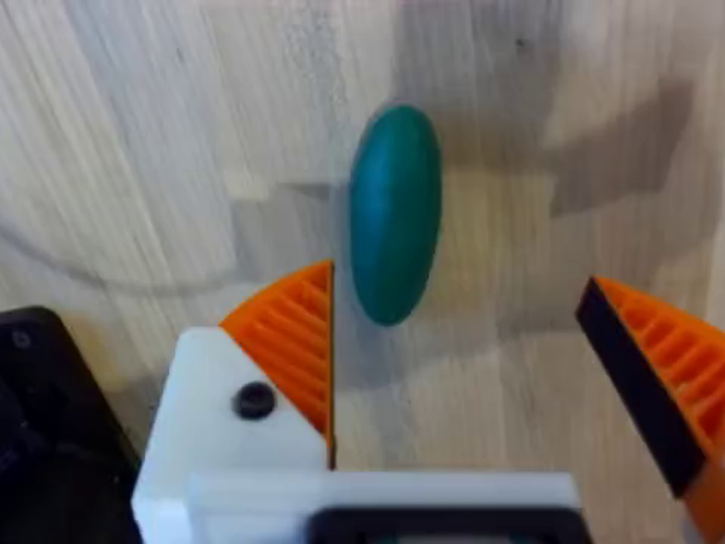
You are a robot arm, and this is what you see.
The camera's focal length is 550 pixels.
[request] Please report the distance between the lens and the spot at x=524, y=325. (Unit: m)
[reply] Around 0.259m.
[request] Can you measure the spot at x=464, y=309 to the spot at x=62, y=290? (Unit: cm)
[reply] Estimated: 18.2cm.
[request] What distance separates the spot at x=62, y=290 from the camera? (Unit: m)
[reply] The spot at x=62, y=290 sits about 0.240m away.
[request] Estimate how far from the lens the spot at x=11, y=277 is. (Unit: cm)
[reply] Maybe 23.5cm.
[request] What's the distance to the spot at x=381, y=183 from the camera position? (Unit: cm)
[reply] Looks like 19.5cm.
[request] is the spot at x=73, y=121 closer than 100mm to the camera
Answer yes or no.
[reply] No.
